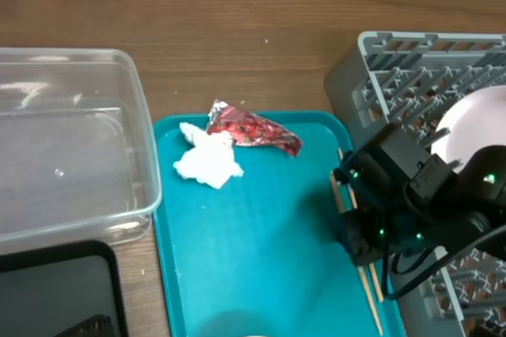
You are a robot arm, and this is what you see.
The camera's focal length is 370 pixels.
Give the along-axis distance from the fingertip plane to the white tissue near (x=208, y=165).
Still 0.374 metres.
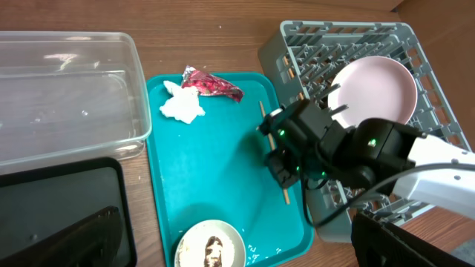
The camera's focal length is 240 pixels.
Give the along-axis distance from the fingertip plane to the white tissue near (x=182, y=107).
Still 0.374 metres.
